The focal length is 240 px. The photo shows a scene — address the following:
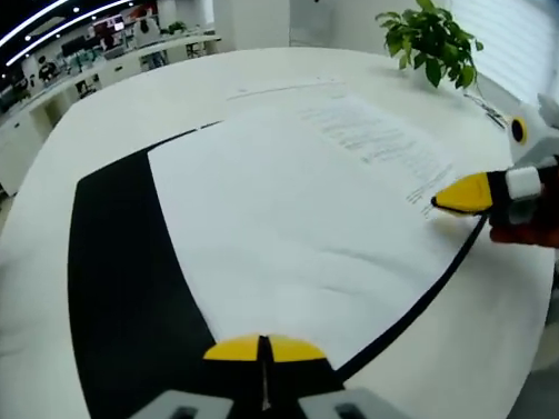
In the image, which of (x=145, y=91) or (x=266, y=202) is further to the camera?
(x=145, y=91)

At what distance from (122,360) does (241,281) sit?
10.2cm

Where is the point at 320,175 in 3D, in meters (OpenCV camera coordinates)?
(0.040, -0.033, 0.221)

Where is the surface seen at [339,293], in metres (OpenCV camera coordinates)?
(0.040, 0.054, 0.143)

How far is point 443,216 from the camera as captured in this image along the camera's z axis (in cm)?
19.1

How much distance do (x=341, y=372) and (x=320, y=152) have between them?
20.8 cm

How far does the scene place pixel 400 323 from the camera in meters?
0.13

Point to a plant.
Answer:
(429, 39)

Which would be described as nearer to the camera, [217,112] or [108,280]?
[108,280]

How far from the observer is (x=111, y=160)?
25.6 centimetres

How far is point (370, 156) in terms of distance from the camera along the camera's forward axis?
0.25 meters

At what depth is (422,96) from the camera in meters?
0.53

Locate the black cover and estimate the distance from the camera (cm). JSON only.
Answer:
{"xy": [128, 307], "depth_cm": 13.0}

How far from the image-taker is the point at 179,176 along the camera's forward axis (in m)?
0.22

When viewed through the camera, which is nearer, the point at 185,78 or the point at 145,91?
the point at 145,91

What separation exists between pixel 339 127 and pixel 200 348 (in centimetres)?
29.0

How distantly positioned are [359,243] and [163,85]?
1.964 ft

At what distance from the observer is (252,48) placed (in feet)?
7.54

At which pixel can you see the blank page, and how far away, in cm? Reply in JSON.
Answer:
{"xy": [293, 207], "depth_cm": 19.3}

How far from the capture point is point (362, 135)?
281 mm
